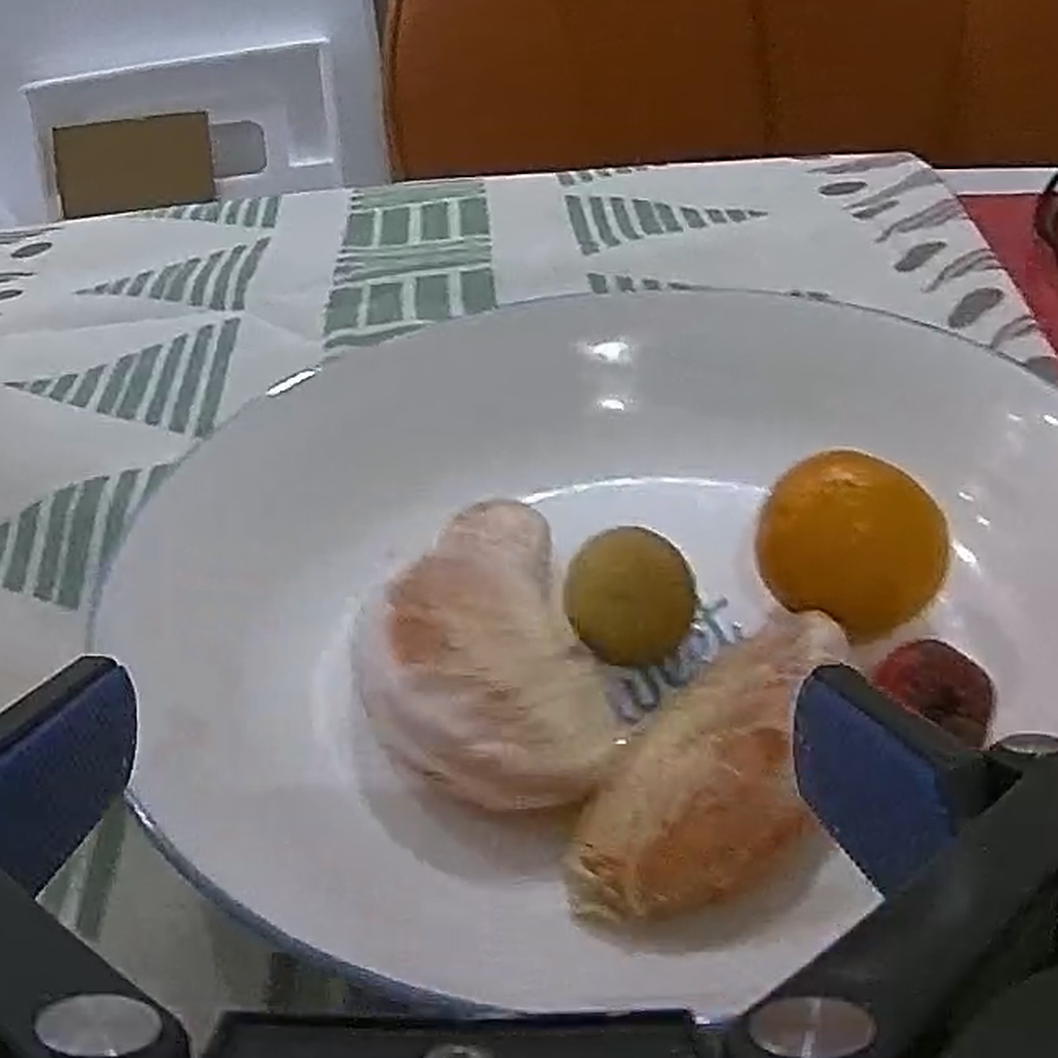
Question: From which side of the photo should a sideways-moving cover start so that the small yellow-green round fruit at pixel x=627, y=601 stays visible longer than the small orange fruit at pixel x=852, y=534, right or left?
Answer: right

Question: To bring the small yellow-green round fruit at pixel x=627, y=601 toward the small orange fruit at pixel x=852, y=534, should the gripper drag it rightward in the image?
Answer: yes

